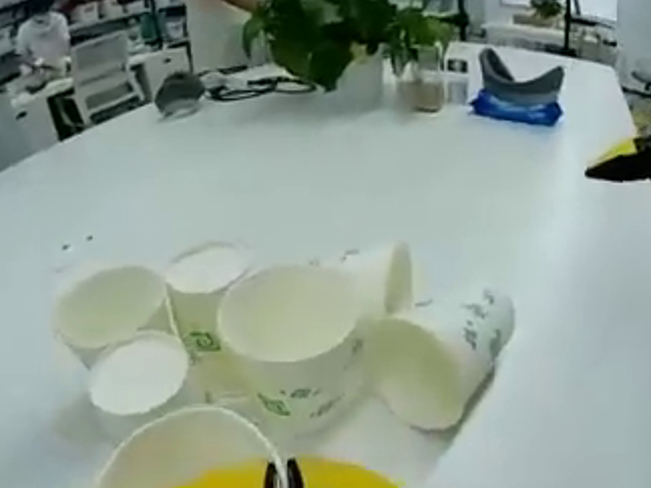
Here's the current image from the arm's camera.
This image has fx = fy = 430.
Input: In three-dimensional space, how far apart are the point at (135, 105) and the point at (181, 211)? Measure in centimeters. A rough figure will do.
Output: About 274 centimeters.
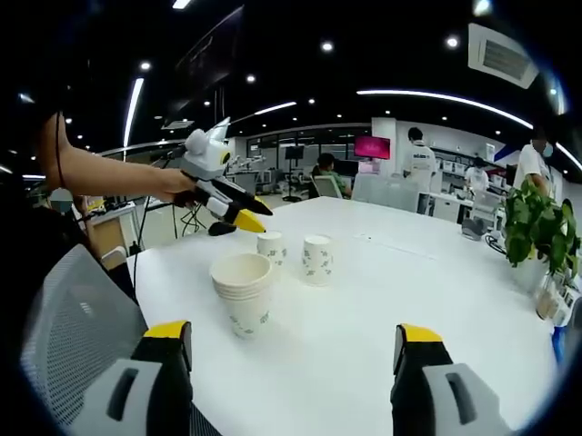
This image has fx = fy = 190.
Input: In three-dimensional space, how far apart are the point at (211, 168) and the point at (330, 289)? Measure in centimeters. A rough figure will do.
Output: About 30 centimeters.
